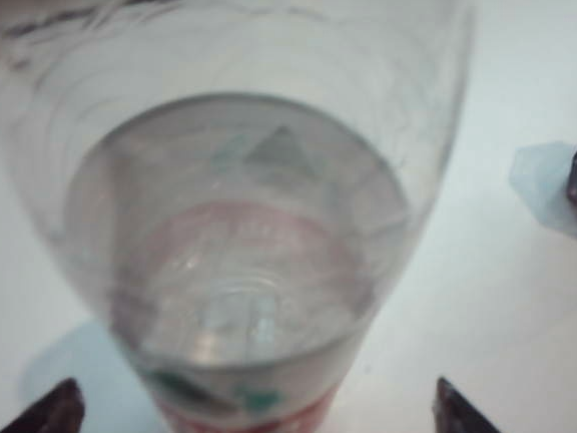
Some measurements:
In this picture, how far from the camera is the bottle located at (x=241, y=265)?
1) 224 millimetres
2) 438 millimetres
1) 224 millimetres
Looking at this photo, would you say pixel (x=78, y=97) is nearer to the camera than pixel (x=561, y=234)?
1) Yes
2) No
2) No
Range to pixel (x=6, y=210)?
1) 234 millimetres
2) 465 millimetres
1) 234 millimetres
Please report the distance between the lens and pixel (x=28, y=157).
1) 426 millimetres
2) 257 millimetres
2) 257 millimetres
Checking: how far is pixel (x=36, y=277) from my camera right now?
1) 79 millimetres
2) 349 millimetres
3) 213 millimetres
4) 130 millimetres
3) 213 millimetres
